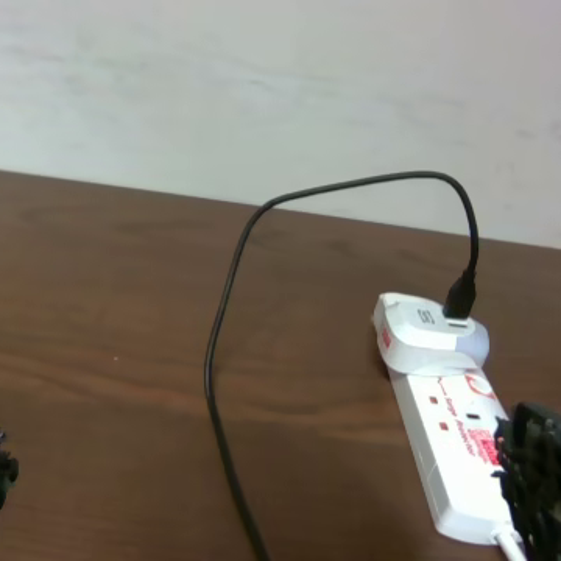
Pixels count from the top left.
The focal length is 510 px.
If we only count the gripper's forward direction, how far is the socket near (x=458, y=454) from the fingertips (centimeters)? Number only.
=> 15
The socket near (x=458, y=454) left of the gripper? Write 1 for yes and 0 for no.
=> 0
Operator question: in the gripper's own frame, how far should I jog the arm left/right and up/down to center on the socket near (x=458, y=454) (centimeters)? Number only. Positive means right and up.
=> 13, -14
